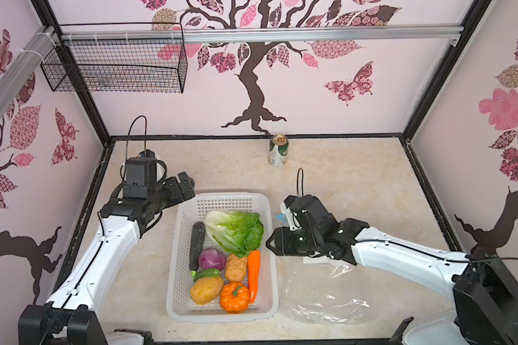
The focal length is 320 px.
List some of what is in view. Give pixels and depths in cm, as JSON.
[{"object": "green beverage can", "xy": [278, 150], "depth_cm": 106.8}]
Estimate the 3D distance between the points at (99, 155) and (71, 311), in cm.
93.0
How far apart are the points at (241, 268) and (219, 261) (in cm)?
6.3
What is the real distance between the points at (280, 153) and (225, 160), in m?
0.210
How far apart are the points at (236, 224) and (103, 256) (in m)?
0.426
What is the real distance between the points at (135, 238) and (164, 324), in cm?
38.0
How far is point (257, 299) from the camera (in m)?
0.850
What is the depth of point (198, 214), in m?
0.977
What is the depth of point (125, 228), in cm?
55.0
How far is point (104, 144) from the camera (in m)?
1.265
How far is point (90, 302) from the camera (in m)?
0.428
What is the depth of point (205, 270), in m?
0.852
